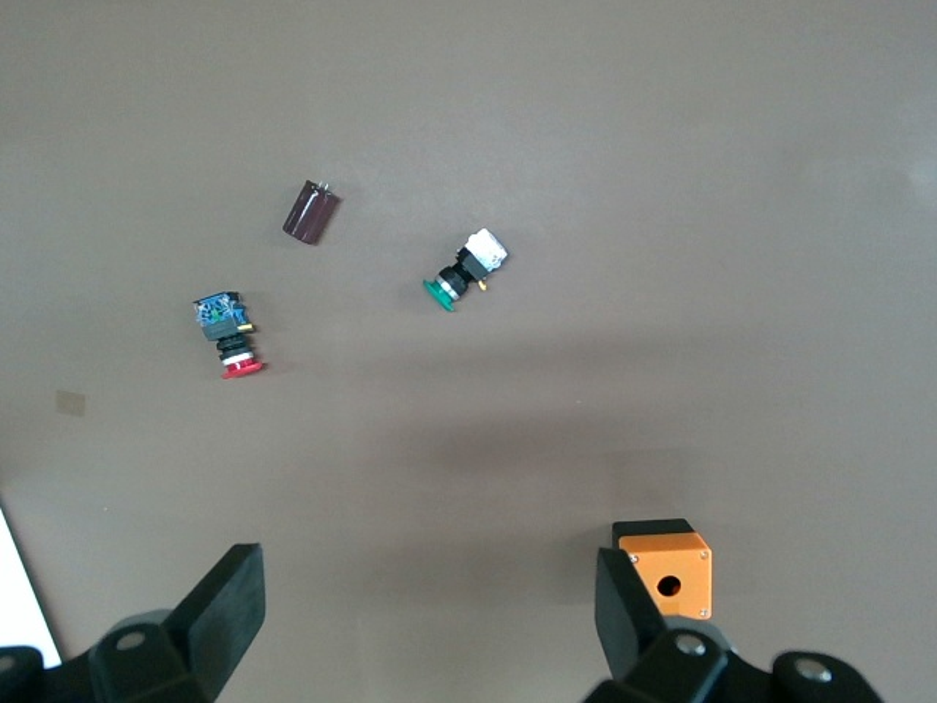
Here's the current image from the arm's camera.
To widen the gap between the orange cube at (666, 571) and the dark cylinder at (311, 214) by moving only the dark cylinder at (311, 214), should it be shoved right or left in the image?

left

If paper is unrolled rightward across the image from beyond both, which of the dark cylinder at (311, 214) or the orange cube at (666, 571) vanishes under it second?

the orange cube

